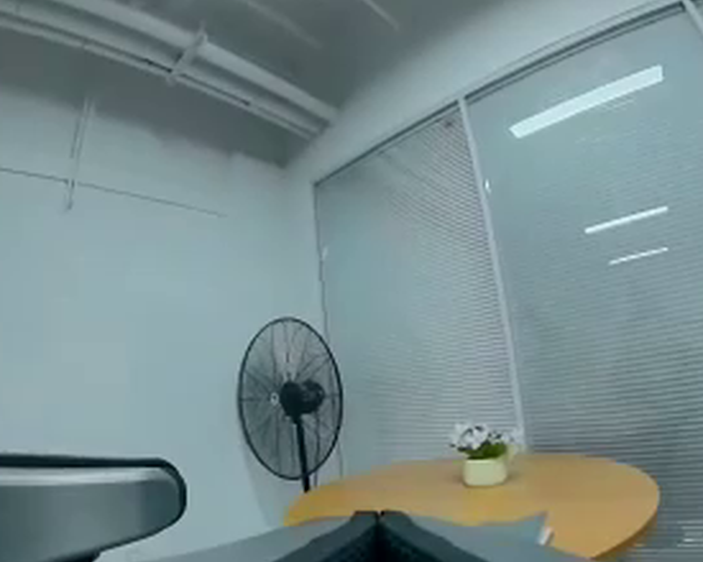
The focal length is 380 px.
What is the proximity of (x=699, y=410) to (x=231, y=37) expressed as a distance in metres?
3.22

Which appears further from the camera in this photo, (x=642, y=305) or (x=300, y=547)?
(x=642, y=305)

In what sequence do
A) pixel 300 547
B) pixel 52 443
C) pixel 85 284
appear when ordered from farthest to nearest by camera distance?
pixel 85 284 > pixel 52 443 > pixel 300 547

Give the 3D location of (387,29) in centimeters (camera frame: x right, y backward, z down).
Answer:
(20.4, -222.5, -158.2)

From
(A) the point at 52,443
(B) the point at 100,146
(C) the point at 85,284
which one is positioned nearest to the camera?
(A) the point at 52,443

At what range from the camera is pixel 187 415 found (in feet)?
5.75

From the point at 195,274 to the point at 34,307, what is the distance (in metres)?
0.80

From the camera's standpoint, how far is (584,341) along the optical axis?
127.6 centimetres

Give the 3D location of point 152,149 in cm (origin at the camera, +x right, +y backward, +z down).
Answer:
(-113.7, -206.9, -76.6)

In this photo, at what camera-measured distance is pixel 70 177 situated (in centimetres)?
172.6

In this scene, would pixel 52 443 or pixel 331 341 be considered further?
pixel 331 341

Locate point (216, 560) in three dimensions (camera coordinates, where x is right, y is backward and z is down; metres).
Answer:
(-0.032, -0.073, 0.063)

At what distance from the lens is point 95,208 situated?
177.6cm

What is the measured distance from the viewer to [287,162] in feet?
8.85

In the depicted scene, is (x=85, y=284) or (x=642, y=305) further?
(x=85, y=284)

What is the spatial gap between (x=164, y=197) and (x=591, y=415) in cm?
228.4

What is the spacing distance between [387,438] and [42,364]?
64.58 inches

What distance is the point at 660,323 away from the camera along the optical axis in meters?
1.10

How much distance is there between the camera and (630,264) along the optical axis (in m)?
1.20

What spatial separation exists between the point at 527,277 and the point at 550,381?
42.8 cm

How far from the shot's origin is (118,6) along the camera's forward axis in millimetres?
1522

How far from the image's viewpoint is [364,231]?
6.956 ft

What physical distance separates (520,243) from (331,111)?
1.51m
